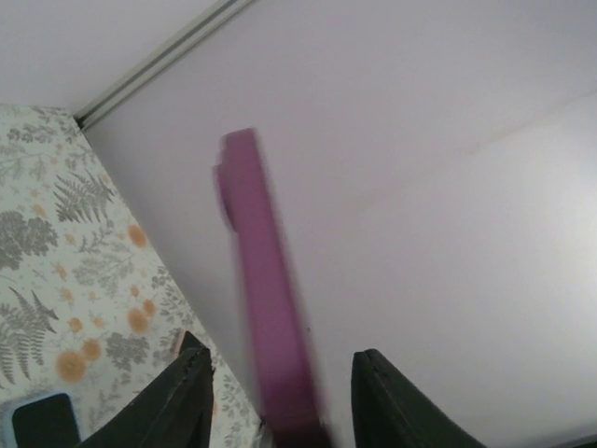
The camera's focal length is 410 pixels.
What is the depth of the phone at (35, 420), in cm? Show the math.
Physical size: about 6.8 cm
Opposite edges: (10, 420), (76, 420)
Size in the image = 76 - 10 = 66 px
Depth = focal length * physical size / size in the image = 410 * 6.8 / 66 = 42.2 cm
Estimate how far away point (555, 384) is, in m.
0.729
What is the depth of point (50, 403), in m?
0.443
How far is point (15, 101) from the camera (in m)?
0.631
